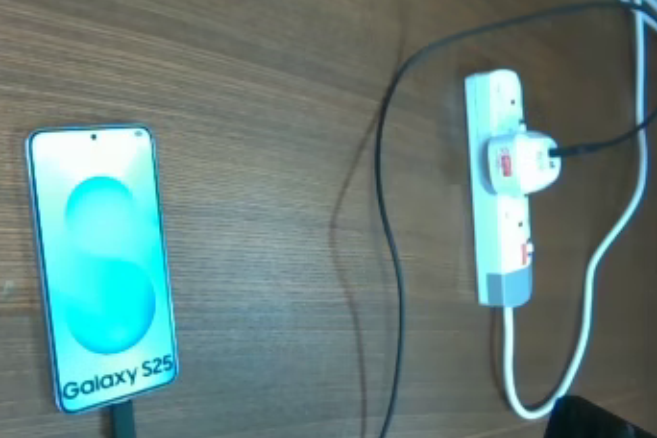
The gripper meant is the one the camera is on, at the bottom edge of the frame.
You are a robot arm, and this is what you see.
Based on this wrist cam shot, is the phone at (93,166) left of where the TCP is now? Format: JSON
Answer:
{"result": true}
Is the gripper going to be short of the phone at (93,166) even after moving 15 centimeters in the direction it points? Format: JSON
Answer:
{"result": true}
